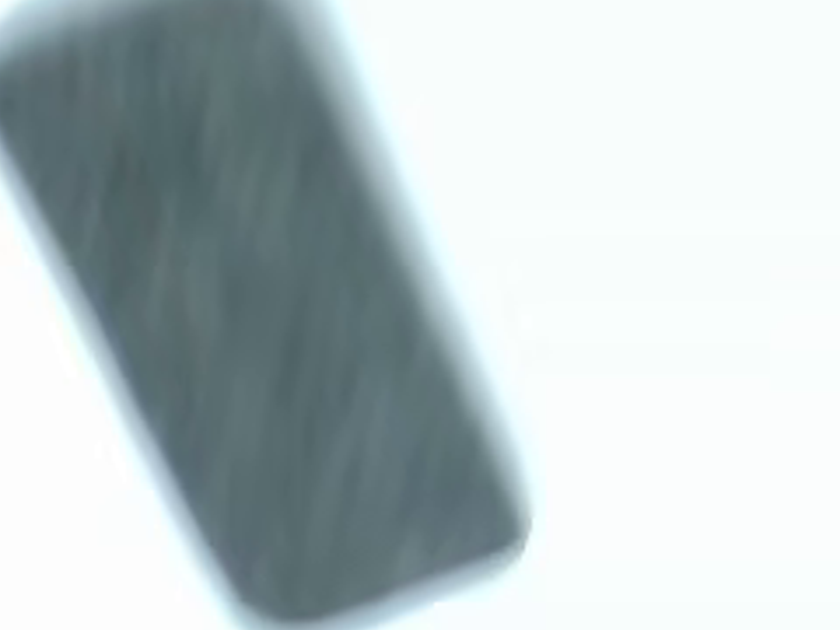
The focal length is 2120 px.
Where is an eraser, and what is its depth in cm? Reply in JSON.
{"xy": [250, 281], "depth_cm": 30.9}
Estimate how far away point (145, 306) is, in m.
0.306
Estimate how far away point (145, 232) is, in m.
0.304
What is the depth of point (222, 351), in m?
0.310
